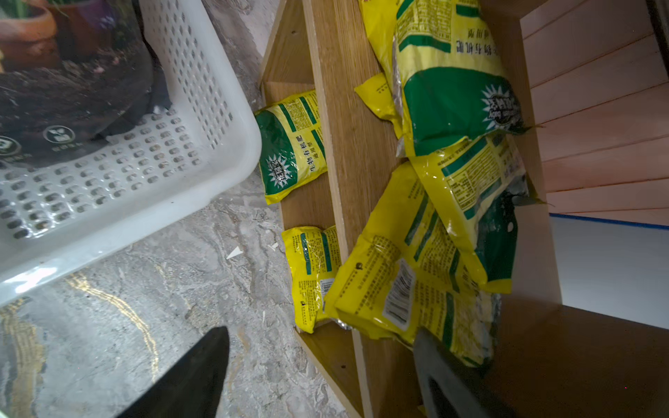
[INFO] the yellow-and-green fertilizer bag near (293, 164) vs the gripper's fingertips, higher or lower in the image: higher
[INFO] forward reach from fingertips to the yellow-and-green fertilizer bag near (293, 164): 20.4cm
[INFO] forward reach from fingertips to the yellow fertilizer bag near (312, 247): 17.1cm
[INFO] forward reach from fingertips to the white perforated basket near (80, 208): 14.2cm
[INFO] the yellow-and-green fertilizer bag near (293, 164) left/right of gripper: left
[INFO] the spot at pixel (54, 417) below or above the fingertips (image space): below
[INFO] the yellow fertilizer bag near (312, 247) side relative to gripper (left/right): left
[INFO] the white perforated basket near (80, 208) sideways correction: left: 24.2cm
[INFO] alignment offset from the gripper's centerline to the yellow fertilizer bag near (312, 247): left: 1.5cm, down: 8.0cm
